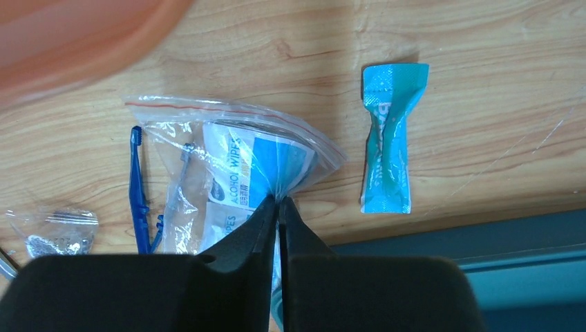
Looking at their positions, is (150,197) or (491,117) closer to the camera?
(491,117)

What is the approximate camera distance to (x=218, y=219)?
0.156 metres

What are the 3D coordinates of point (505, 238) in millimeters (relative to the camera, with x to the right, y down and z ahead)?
(100, 35, 137)

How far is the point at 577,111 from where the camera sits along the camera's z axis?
0.119m

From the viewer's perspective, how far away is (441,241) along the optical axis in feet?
0.482

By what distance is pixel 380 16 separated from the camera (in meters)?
0.109

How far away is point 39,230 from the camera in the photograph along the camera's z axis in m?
0.187

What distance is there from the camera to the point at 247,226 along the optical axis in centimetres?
10.2

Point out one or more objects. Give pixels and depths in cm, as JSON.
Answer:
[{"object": "counter", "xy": [497, 62], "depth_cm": 11.3}, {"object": "teal sachet", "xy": [388, 145], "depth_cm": 12.4}]

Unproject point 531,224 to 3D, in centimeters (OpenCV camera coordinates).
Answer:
(11.5, 2.9, 14.0)

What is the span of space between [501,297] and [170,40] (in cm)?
22.2

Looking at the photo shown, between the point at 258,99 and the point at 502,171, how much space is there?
0.117 meters

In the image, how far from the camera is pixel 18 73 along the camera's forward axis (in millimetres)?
135

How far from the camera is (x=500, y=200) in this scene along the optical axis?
144mm

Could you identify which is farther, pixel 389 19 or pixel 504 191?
pixel 504 191

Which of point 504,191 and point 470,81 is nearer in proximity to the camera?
point 470,81

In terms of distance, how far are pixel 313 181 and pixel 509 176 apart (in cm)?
9.1

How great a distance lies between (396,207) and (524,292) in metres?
0.100
